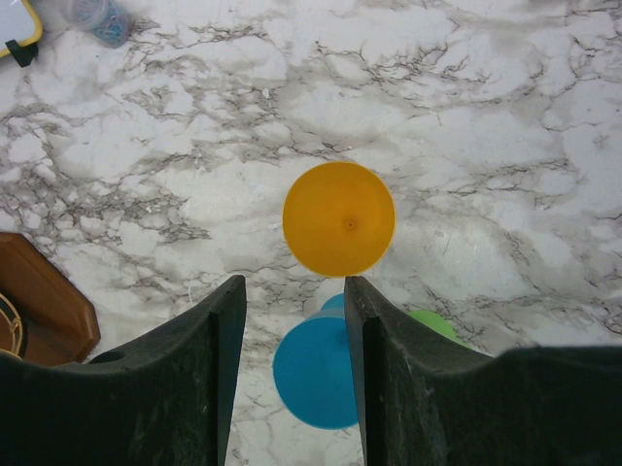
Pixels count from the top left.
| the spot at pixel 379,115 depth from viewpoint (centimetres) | 43 |
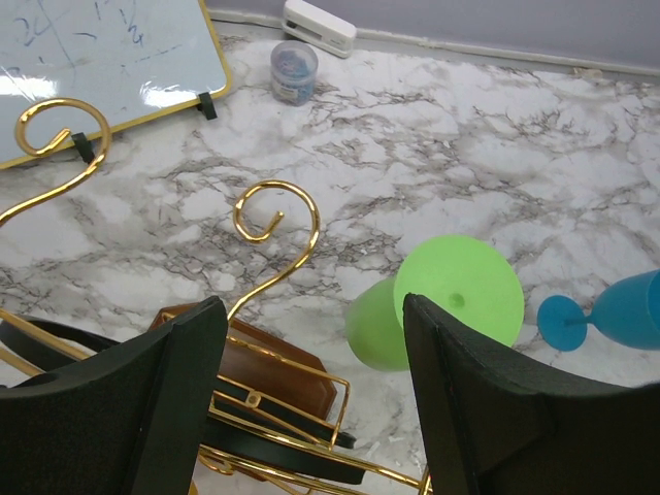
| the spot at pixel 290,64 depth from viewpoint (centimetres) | 50 |
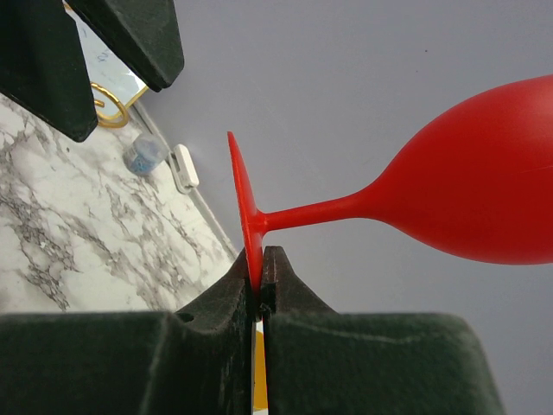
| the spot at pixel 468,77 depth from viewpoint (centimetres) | 51 |
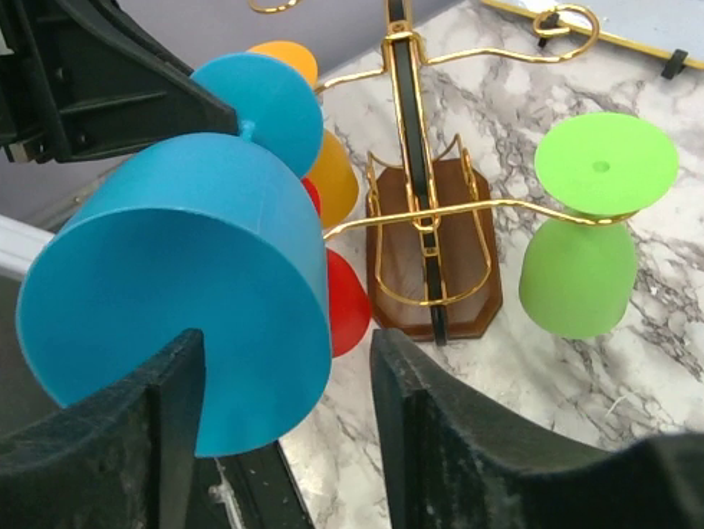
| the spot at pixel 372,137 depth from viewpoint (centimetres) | 72 |
